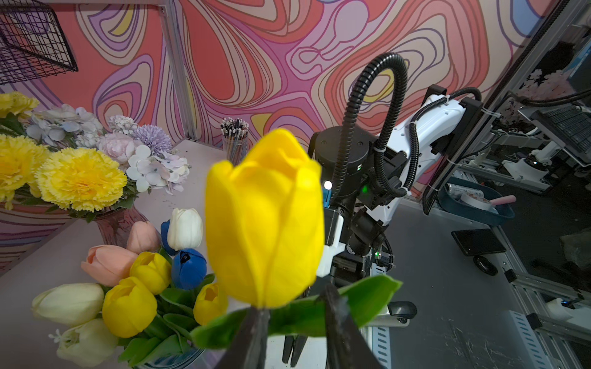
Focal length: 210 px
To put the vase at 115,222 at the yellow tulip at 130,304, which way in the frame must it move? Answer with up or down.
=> down
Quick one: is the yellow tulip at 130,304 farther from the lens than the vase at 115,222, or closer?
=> closer
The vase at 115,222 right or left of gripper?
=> left
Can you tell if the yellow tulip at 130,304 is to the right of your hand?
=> No.
